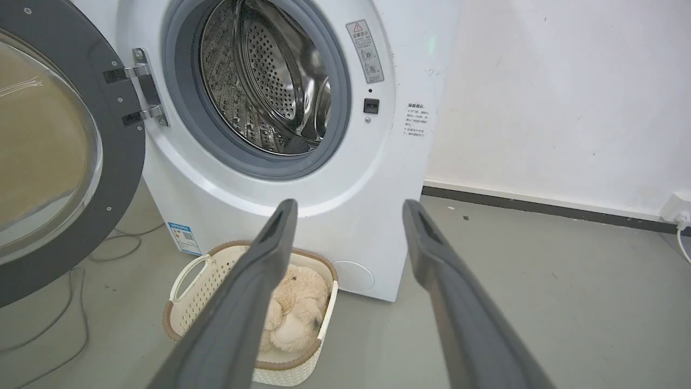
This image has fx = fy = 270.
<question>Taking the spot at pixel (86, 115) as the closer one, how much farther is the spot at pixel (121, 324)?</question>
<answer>20.6 cm</answer>
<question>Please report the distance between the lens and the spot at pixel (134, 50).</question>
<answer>44.6 cm</answer>
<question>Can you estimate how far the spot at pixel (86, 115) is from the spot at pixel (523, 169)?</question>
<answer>112.4 cm</answer>
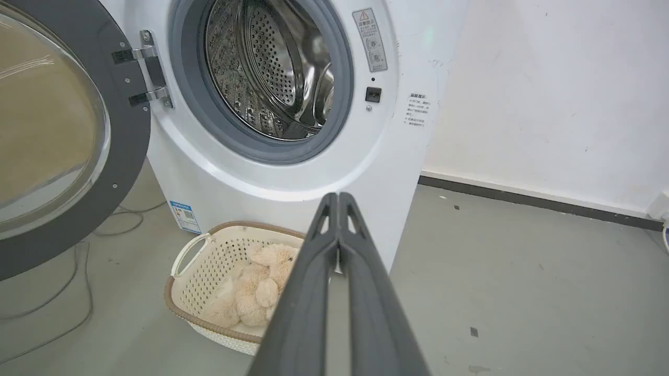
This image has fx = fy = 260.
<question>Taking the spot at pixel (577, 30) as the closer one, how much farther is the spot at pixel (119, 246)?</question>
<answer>11.0 cm</answer>
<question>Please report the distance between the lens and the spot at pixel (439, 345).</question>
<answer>55.7 cm</answer>
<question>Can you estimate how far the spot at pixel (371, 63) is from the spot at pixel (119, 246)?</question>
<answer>85.6 cm</answer>
